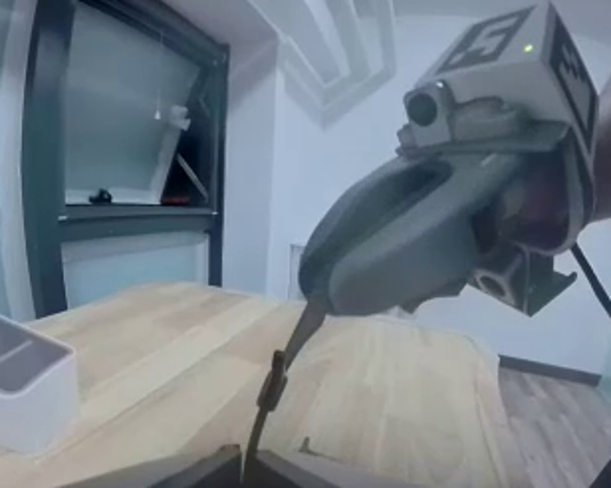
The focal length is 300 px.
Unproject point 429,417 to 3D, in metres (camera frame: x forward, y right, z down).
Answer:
(0.278, 0.138, 0.174)

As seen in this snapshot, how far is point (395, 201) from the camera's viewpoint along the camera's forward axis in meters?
0.171

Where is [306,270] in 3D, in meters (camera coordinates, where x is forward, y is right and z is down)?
(0.134, 0.001, 0.012)

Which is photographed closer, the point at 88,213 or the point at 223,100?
the point at 88,213

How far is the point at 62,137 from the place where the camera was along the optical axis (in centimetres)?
68.1

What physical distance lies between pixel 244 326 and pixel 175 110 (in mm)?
1396

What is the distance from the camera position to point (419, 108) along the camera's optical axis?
0.166m

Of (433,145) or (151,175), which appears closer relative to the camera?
(433,145)

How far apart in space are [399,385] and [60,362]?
0.370 m

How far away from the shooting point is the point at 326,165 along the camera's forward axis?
2.459m

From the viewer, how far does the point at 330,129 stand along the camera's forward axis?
2.433 metres

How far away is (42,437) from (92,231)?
2.769ft

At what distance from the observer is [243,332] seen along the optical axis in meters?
0.457

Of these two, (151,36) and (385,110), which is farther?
(385,110)

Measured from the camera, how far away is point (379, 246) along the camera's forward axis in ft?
0.378

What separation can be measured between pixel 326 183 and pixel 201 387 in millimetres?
2295

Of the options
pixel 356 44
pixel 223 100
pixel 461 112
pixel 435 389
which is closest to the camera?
pixel 461 112

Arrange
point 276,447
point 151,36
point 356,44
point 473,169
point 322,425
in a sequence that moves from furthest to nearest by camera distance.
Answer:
point 356,44
point 151,36
point 322,425
point 276,447
point 473,169

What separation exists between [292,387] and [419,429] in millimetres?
142

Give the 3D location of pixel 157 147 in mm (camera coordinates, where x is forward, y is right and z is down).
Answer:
(1459, -754, -537)

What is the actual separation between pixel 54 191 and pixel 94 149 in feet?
1.710

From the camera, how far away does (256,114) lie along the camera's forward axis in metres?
1.466

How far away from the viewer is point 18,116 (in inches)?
23.26
